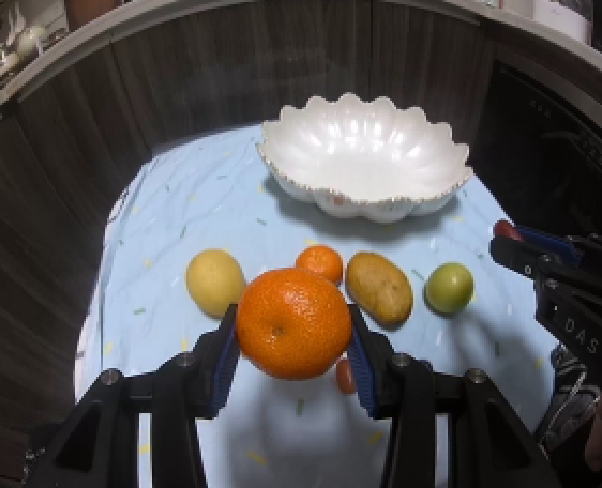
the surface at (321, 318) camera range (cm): 9.0
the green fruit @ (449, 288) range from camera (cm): 20.2
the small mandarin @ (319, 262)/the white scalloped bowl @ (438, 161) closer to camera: small mandarin
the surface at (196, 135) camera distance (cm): 58.3
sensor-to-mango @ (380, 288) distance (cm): 21.4
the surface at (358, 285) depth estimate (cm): 22.1
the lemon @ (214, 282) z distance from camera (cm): 20.8
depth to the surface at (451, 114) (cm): 65.8
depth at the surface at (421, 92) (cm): 59.5
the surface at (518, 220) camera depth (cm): 59.8
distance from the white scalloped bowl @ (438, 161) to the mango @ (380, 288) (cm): 24.0
